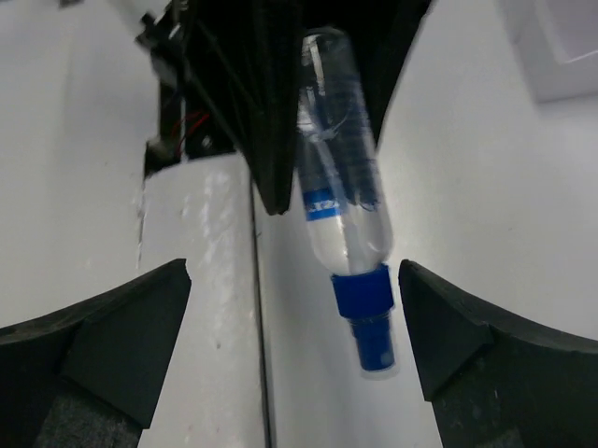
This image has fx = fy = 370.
distance, fingertips to the blue cap @ (364, 294) ... 3.3 centimeters
